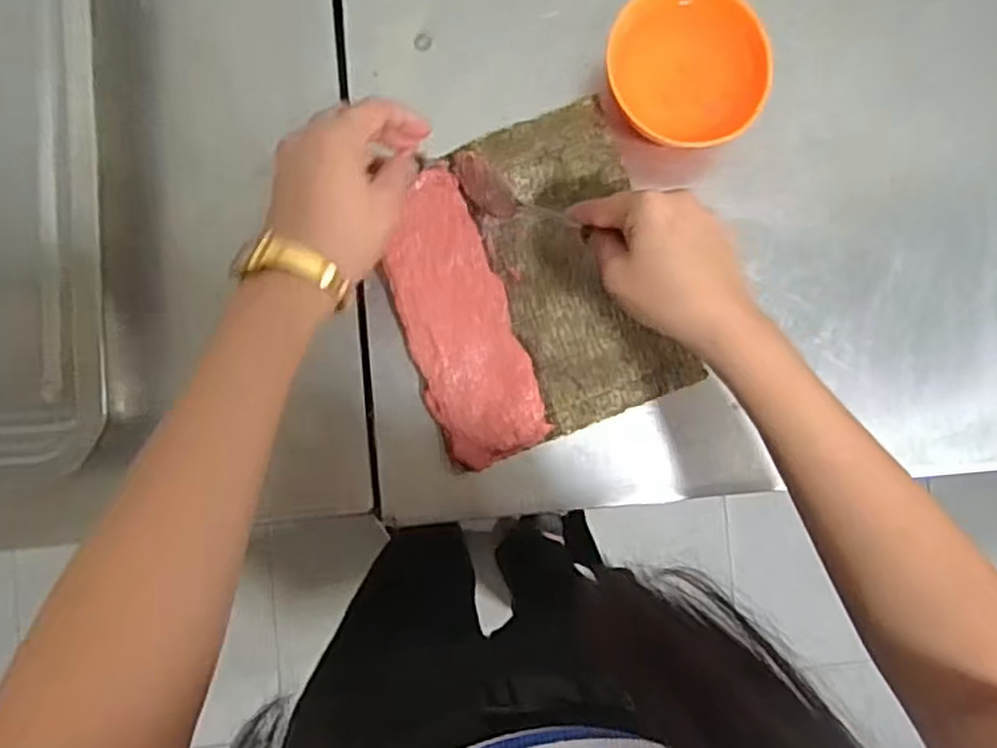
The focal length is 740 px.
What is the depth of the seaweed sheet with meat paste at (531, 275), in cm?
48.5
